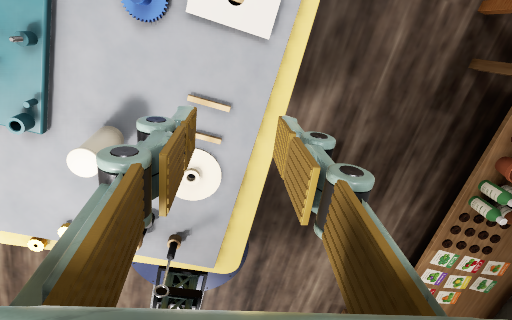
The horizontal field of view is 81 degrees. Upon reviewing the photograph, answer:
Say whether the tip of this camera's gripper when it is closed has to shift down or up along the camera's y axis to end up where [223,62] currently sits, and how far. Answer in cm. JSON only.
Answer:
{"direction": "up", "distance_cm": 11.8}

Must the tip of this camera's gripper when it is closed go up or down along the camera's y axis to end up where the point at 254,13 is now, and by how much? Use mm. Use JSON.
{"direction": "up", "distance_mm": 168}

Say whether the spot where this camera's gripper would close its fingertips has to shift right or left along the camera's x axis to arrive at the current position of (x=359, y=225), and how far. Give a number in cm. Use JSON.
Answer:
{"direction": "right", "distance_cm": 4.7}

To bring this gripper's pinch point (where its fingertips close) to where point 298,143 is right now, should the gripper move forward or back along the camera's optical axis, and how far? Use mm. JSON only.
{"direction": "back", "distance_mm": 35}

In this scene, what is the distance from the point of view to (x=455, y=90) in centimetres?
128.4

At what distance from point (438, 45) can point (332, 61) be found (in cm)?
43.4

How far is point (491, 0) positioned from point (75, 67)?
1401 millimetres

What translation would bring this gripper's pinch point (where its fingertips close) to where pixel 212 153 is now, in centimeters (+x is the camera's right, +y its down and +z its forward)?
(-5.3, 0.1, 24.9)

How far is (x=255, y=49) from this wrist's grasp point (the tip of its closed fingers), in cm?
23.5

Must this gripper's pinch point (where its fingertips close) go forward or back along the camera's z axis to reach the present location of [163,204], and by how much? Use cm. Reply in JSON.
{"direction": "back", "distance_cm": 6.2}

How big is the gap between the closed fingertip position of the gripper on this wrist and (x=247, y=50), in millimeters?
234

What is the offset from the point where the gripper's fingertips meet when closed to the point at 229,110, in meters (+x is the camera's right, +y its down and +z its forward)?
(-0.024, -0.058, 0.216)

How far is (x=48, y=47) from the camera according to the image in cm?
36.6

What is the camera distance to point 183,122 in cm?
17.4

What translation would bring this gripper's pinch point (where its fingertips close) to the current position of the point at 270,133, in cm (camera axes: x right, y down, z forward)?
(3.5, -2.9, 25.5)

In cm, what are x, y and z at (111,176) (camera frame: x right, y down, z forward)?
(-5.6, 0.6, 11.5)

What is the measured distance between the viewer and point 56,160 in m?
0.43

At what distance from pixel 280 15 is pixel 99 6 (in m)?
0.22

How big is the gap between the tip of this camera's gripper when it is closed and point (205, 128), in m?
0.24

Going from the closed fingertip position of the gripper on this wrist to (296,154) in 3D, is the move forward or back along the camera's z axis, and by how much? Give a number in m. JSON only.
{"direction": "back", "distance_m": 0.035}
